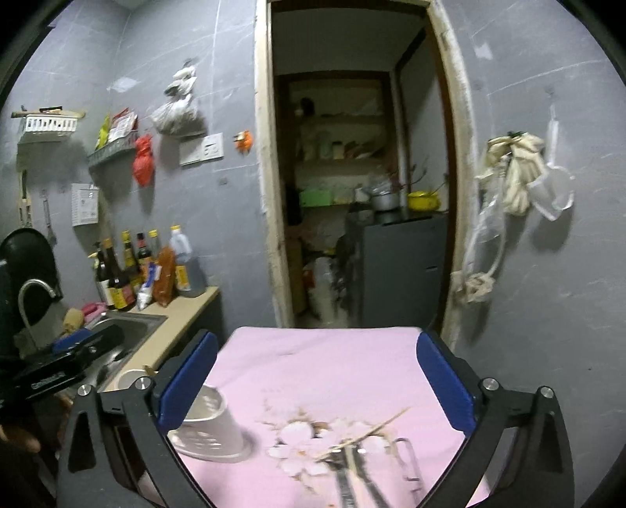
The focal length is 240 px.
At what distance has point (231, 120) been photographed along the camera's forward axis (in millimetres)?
658

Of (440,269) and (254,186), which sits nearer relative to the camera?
(254,186)

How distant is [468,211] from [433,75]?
90.8cm

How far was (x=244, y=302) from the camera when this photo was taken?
0.870 m

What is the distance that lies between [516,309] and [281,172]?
0.986 metres

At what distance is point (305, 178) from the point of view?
6.425 ft

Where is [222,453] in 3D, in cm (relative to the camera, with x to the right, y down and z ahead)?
(-12.8, 26.4, 23.9)

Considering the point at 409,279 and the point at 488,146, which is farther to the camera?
the point at 409,279

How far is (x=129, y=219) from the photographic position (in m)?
0.768

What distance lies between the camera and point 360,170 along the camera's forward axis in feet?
6.374

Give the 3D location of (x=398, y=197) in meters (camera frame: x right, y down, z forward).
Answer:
(0.510, -0.406, 1.376)

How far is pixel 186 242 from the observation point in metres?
0.729

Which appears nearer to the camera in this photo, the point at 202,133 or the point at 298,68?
the point at 202,133

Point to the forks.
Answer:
[364,480]

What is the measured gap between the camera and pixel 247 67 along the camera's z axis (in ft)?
1.944

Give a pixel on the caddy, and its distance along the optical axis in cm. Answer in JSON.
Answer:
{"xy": [213, 426], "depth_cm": 21.6}

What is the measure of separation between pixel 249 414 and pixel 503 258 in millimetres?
901

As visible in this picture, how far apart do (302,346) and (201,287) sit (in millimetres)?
477

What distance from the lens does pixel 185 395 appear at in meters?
0.073
